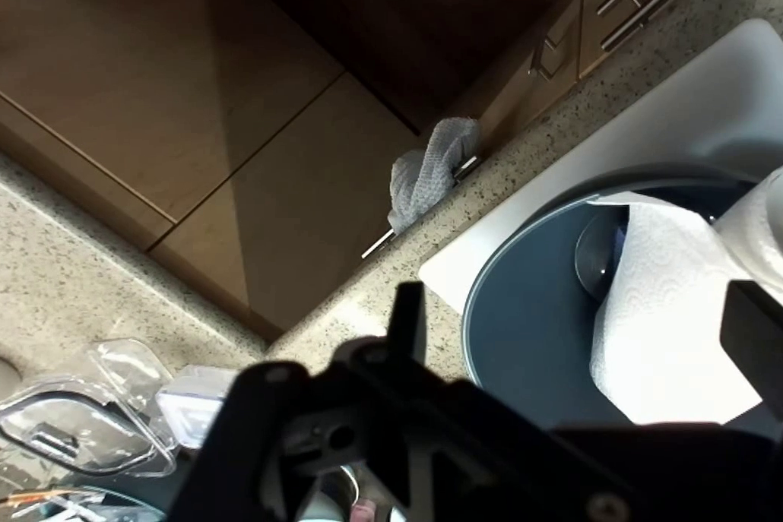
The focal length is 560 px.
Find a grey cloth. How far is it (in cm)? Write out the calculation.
Pixel: (421, 177)
Endpoints: (391, 203), (478, 126)
Size in pixels = √((478 - 391)² + (203 - 126)²) = 116 px
Real size ≈ 13.6 cm
Depth = focal length × real size / size in pixels = 560 × 13.6 / 116 = 65.7 cm
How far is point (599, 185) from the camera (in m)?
0.353
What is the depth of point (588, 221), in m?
0.479
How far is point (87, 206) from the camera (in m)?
0.662
